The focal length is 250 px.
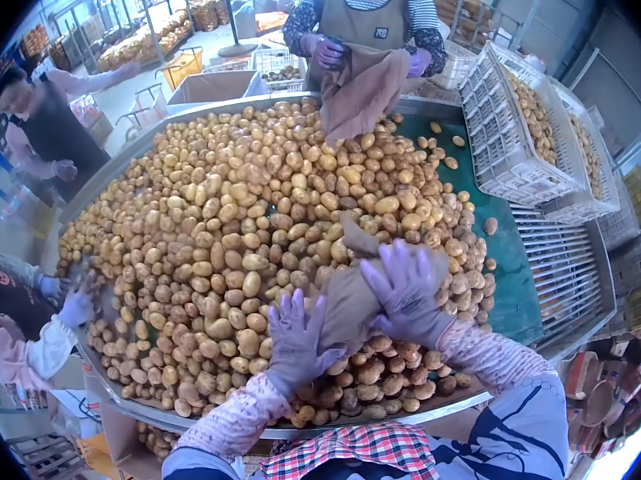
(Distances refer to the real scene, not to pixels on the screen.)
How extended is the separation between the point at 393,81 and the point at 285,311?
53.3 centimetres

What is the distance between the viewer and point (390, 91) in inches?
18.73

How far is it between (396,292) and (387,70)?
45.3 centimetres

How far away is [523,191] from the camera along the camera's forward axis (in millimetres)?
606

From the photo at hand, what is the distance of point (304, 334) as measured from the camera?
1.240ft

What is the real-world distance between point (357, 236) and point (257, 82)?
2.924 feet

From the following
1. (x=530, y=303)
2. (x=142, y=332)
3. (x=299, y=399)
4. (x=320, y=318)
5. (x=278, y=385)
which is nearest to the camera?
(x=278, y=385)

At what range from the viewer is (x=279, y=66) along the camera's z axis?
1.442 metres

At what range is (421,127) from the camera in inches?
31.01

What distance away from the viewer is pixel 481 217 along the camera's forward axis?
0.661 metres

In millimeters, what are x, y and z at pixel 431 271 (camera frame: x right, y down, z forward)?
(180, 51, 369)

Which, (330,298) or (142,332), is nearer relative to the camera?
(330,298)

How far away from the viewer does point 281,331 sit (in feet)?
1.296

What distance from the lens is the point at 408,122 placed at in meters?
0.805

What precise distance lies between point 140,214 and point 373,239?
0.675 m

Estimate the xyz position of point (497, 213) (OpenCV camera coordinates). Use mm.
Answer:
(595, -93, 667)

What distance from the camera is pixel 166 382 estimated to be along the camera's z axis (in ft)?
1.410

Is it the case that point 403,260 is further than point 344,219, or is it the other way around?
point 344,219

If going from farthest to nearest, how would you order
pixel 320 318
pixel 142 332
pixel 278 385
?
1. pixel 142 332
2. pixel 320 318
3. pixel 278 385

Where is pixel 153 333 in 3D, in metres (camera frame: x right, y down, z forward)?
(-0.434, 0.239, 0.494)

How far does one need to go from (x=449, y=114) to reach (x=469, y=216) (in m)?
0.454

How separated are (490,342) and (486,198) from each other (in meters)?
0.597
